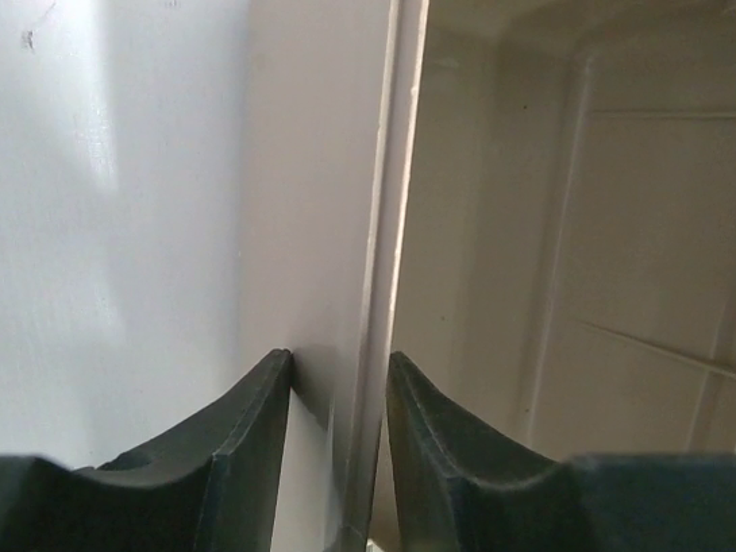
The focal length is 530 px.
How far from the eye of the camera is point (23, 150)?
15.1 cm

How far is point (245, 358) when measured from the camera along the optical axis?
0.189 m

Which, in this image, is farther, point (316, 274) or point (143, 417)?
point (143, 417)

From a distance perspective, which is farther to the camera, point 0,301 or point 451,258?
point 451,258

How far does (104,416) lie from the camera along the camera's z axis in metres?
0.183

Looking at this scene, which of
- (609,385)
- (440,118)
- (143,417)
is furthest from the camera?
(609,385)

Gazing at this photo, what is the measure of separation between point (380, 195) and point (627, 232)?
198mm

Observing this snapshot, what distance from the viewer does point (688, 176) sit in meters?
0.245

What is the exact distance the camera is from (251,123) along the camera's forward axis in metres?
0.179

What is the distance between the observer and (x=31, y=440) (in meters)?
0.171

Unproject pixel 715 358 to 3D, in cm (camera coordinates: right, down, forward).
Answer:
(15.4, 3.7, 23.8)

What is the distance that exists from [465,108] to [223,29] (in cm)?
11.1

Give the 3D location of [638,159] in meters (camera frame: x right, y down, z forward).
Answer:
(0.128, -0.056, 0.259)

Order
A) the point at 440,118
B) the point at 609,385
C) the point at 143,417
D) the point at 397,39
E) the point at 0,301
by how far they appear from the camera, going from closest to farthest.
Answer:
the point at 397,39 < the point at 0,301 < the point at 143,417 < the point at 440,118 < the point at 609,385

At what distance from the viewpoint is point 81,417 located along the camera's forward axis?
179mm

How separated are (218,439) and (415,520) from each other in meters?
0.038

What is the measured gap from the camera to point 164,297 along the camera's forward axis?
0.185 m

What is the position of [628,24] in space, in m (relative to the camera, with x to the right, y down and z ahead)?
(0.111, -0.107, 0.233)

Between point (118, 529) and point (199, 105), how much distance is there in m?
0.156

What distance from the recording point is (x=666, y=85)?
0.244 metres

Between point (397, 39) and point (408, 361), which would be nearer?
point (397, 39)

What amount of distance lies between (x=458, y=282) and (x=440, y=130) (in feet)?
0.238

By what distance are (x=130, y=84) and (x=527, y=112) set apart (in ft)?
0.582
